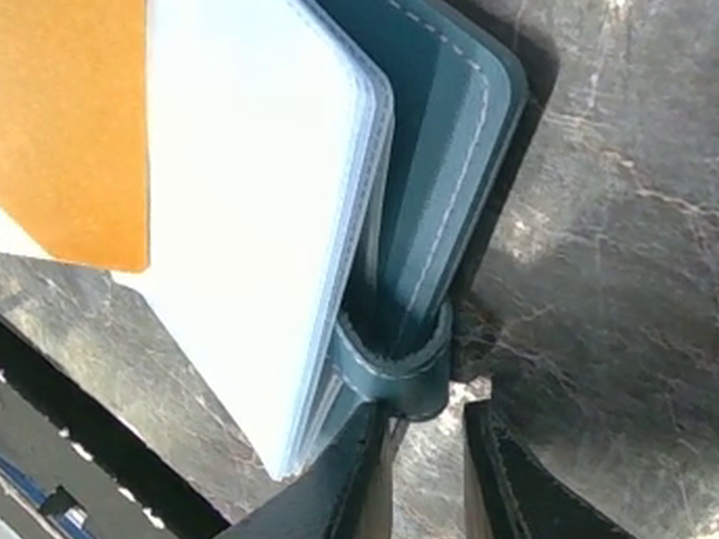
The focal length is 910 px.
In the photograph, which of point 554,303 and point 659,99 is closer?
point 659,99

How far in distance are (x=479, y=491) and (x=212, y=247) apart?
0.070 metres

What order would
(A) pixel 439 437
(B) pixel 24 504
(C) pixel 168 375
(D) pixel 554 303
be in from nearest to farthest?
1. (D) pixel 554 303
2. (A) pixel 439 437
3. (C) pixel 168 375
4. (B) pixel 24 504

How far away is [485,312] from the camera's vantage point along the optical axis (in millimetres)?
137

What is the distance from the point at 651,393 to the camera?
0.402 feet

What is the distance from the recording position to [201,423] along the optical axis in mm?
224

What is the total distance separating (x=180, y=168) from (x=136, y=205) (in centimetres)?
2.0

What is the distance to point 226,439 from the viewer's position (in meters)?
0.219

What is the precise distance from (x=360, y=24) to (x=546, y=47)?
2.4 cm

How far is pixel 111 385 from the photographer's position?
25.0 centimetres

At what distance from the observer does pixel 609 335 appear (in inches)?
4.83

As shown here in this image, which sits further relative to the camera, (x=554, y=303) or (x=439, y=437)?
(x=439, y=437)

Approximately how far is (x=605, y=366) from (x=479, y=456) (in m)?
0.025

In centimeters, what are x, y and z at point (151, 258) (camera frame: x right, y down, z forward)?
(-4.0, -0.2, 17.9)

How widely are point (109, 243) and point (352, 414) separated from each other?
0.223 ft

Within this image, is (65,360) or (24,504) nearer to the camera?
(65,360)

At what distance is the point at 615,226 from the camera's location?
0.113m

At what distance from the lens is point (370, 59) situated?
115mm

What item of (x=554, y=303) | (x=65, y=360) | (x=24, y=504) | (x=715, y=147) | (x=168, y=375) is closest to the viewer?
(x=715, y=147)

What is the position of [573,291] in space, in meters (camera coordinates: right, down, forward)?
(0.030, 0.003, 0.123)

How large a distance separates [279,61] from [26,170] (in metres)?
0.068

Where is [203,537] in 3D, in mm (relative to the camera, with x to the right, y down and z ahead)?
(-46, 79, 268)

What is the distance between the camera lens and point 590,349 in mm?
126
